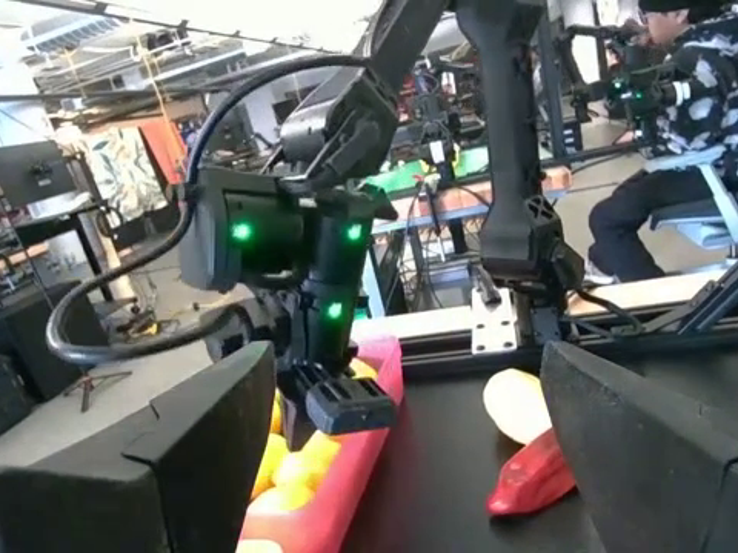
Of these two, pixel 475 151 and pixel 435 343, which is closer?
pixel 435 343

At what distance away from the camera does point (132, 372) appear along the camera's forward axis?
306.2cm

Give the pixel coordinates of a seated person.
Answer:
(704,114)

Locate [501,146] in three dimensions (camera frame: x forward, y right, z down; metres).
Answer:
(0.487, 0.130, -0.127)

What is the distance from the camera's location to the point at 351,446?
0.399m

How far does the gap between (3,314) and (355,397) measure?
3.258 metres

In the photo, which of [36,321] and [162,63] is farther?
[162,63]

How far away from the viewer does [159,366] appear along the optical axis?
3.035 metres

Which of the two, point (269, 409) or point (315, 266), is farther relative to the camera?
point (315, 266)

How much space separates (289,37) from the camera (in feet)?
15.655

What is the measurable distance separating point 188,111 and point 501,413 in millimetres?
5089

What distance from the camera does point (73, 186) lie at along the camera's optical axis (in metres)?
3.824

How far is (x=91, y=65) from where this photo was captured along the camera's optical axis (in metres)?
4.536

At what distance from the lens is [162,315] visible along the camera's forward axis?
12.571 ft

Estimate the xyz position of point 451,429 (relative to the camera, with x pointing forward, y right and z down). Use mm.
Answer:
(470, 78, 145)

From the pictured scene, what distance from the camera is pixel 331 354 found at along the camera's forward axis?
0.350 m

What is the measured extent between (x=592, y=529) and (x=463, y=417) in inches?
6.46

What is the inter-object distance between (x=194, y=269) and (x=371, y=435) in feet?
0.744
